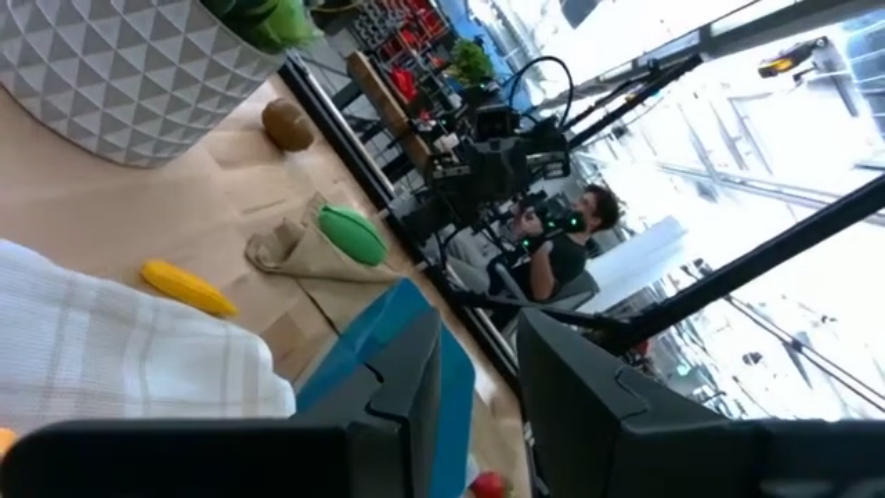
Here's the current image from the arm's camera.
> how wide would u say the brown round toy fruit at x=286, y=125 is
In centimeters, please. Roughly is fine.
Best guess: 5 cm.
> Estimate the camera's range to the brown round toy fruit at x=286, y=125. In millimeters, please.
I'd estimate 522 mm.
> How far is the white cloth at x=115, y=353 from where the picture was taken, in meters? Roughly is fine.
That's 0.20 m.
